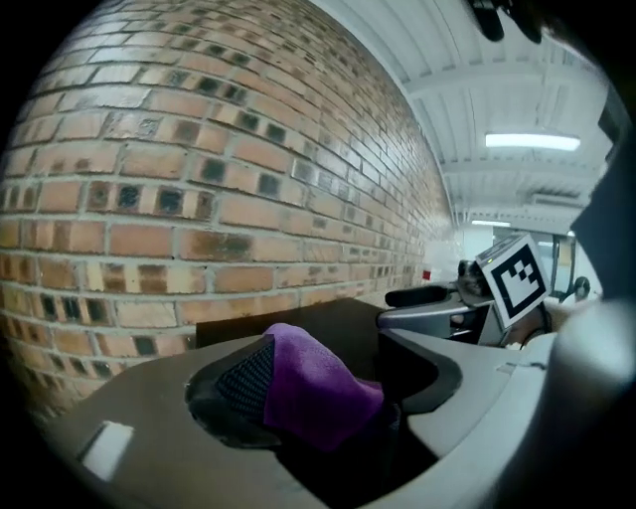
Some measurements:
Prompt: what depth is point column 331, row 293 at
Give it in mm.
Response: The distance from the camera to point column 331, row 293 is 422 millimetres.

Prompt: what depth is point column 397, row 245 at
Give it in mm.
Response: The distance from the camera to point column 397, row 245 is 704 millimetres.

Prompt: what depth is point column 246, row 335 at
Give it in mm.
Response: The distance from the camera to point column 246, row 335 is 199 millimetres.

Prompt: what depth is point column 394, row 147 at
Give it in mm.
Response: The distance from the camera to point column 394, row 147 is 614 millimetres.

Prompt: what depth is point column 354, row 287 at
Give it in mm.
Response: The distance from the camera to point column 354, row 287 is 494 millimetres.

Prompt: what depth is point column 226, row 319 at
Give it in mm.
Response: The distance from the camera to point column 226, row 319 is 229 millimetres.

